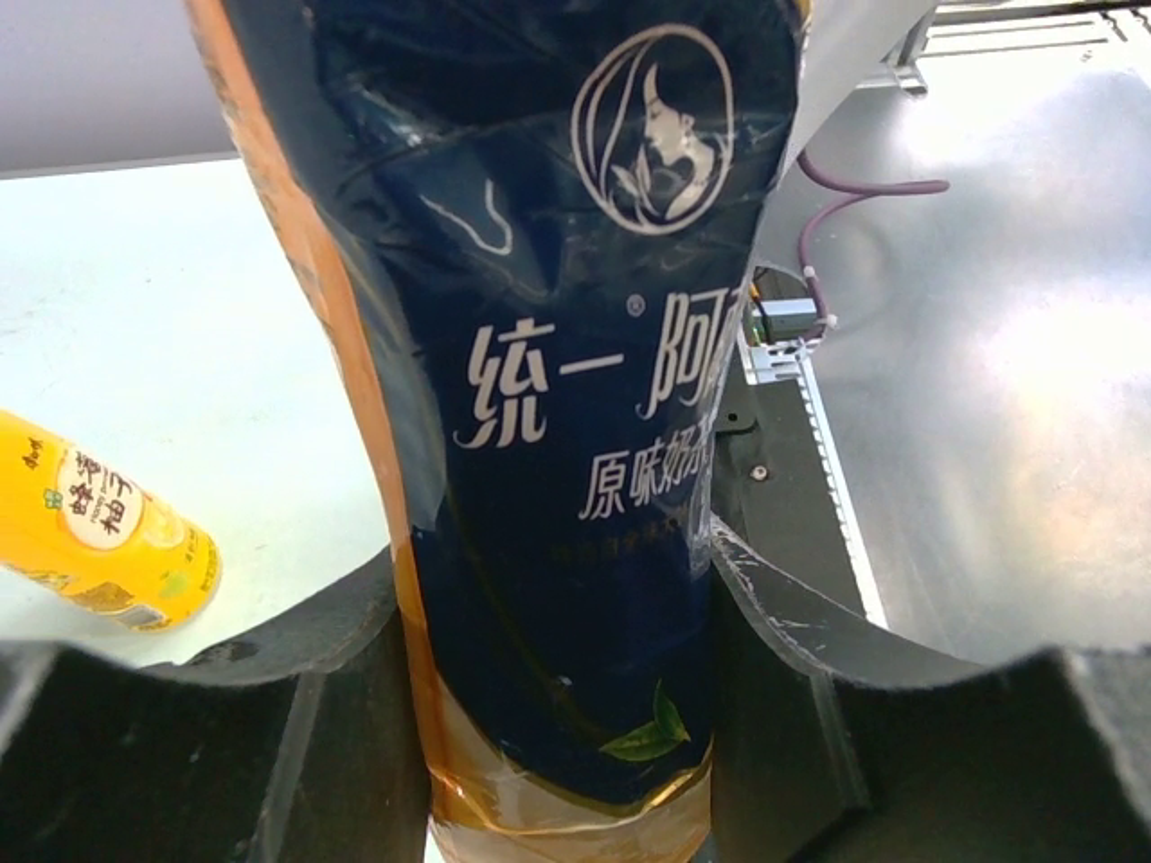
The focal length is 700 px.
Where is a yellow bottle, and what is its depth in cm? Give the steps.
Position in the image: (85, 531)
Edges: (58, 592), (121, 475)
Span in pixels = sqrt((121 - 58)^2 + (592 - 475)^2) = 133 px
Real span ≈ 6.3 cm
Depth = focal length * real span / span in pixels = 700 * 6.3 / 133 = 33.2 cm
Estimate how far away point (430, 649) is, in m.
0.091
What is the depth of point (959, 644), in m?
0.390
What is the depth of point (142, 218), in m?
0.594
